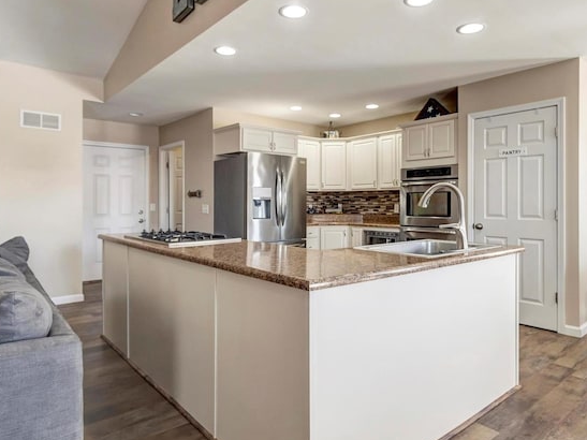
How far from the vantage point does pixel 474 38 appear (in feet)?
9.59

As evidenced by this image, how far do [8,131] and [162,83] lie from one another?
1.83m

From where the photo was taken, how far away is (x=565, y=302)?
11.5ft

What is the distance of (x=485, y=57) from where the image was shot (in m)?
3.31

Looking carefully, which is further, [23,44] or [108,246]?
[23,44]

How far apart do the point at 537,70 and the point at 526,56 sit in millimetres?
388

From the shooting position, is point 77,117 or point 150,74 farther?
point 77,117

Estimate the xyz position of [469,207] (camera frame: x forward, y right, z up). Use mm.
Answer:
(4105, 1794, 126)

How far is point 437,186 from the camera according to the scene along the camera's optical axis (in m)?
2.28

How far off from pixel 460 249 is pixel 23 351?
207cm

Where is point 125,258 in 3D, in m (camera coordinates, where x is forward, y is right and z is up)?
(3.02, -1.24, -0.28)

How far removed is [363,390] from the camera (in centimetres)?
159

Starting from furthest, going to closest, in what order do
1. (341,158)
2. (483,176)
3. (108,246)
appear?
1. (341,158)
2. (483,176)
3. (108,246)

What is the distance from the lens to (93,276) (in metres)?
6.08

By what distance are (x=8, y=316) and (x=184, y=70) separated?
2.84 metres

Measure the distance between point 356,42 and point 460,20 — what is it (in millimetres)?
724

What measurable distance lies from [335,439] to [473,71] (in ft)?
11.1

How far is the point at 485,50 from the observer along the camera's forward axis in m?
3.17

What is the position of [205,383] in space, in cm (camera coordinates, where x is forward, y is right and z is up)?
(202, -43, -81)

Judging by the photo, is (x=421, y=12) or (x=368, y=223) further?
(x=368, y=223)

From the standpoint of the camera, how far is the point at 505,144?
12.5ft

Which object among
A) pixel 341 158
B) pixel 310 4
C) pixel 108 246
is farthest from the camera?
pixel 341 158

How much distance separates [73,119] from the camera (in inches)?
189
